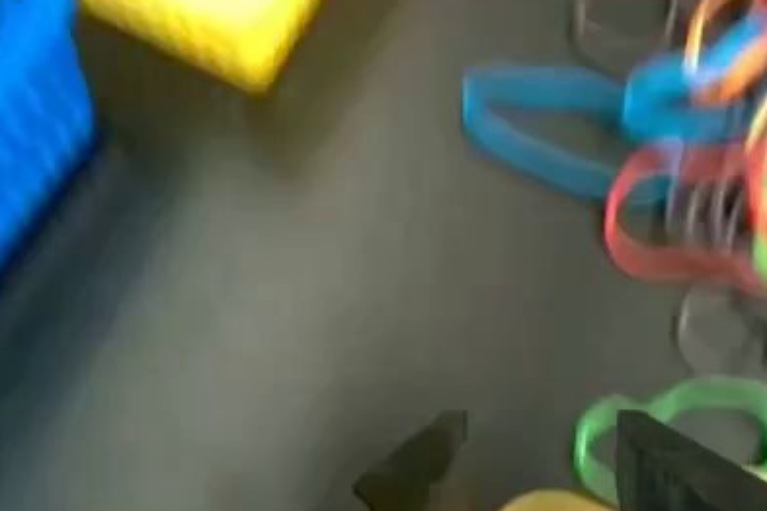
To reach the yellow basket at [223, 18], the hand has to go left.
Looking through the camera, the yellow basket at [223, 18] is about 18.0 cm away.
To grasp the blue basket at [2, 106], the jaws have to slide left.
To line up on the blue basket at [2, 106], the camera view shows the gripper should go up.
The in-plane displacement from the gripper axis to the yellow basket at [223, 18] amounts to 8.0 cm left and 7.8 cm up.
